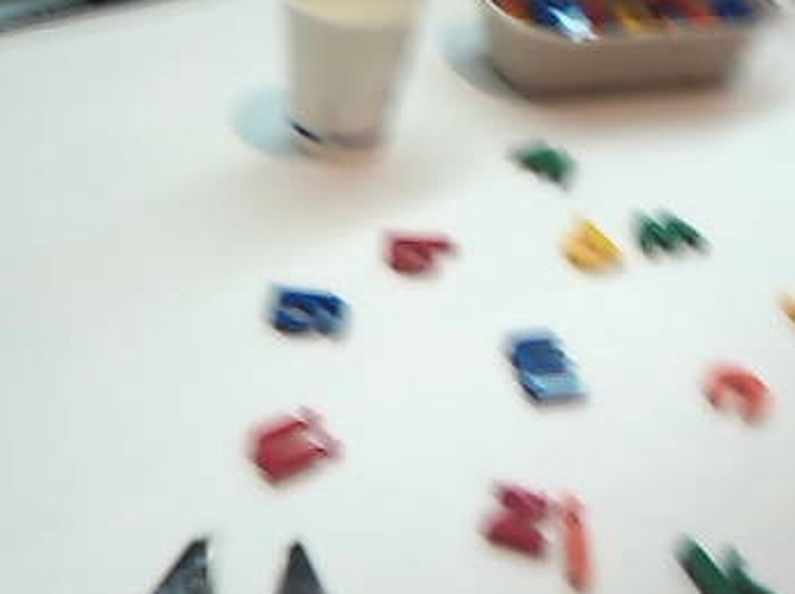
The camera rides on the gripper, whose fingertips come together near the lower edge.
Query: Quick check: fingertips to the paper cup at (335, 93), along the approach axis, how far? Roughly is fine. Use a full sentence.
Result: The gripper's remaining advance to be level with the paper cup at (335, 93) is 398mm.
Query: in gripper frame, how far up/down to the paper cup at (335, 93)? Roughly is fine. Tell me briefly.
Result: Go 136mm down.
